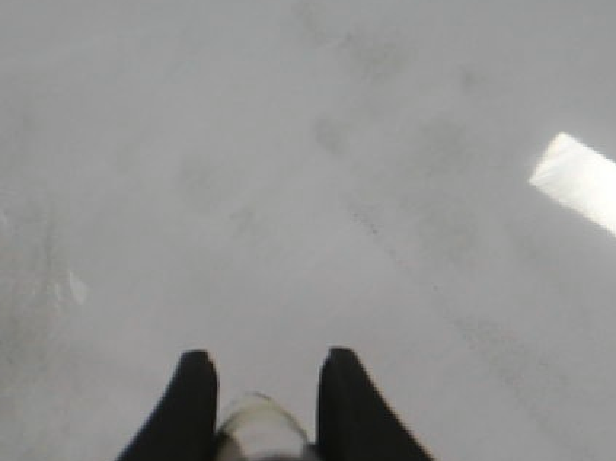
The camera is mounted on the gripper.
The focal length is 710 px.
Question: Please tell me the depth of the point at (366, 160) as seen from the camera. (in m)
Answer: 0.243 m from the camera.

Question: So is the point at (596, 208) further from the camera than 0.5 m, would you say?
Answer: no

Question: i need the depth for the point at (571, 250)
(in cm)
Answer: About 22.5 cm.

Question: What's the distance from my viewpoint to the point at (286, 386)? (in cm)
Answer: It's roughly 22.0 cm from the lens.

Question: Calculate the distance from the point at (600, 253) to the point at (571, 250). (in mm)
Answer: It comes to 8 mm.

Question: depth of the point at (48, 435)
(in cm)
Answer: Estimated at 22.5 cm.

